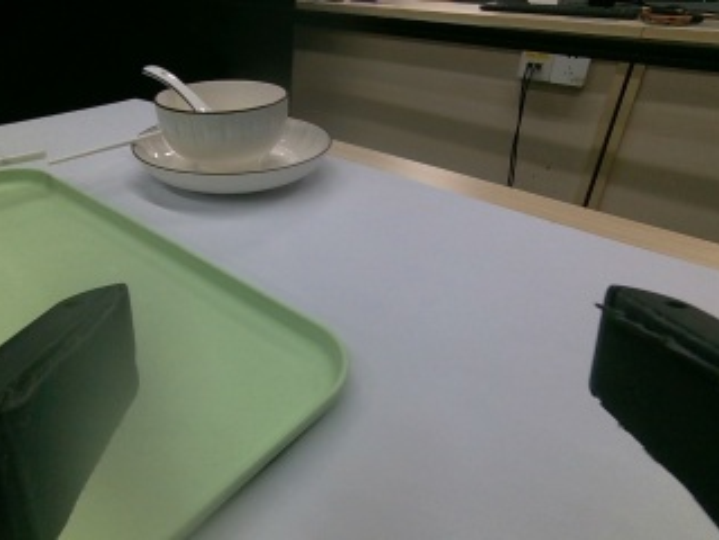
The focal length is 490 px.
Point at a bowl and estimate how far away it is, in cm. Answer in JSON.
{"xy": [228, 138], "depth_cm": 39.0}
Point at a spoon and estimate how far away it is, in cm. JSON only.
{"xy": [156, 73], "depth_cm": 44.2}
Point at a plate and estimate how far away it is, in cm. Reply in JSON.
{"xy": [201, 183], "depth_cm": 38.7}
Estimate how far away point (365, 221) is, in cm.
38.0
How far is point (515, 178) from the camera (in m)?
1.55
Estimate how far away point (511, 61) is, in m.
1.40
